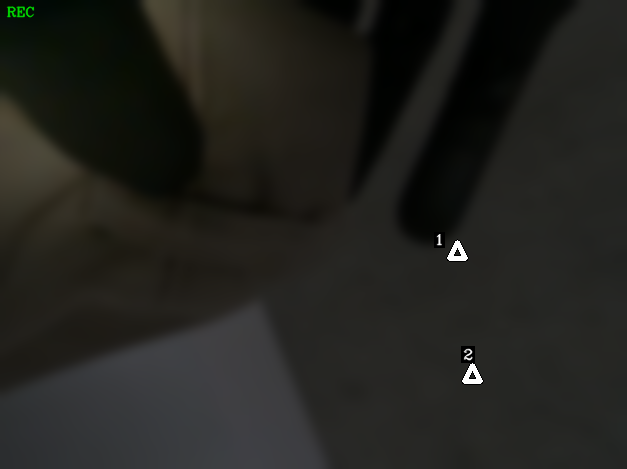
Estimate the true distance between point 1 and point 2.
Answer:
13.9cm
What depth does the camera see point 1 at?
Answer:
64.6cm
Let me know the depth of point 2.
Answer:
62.2cm
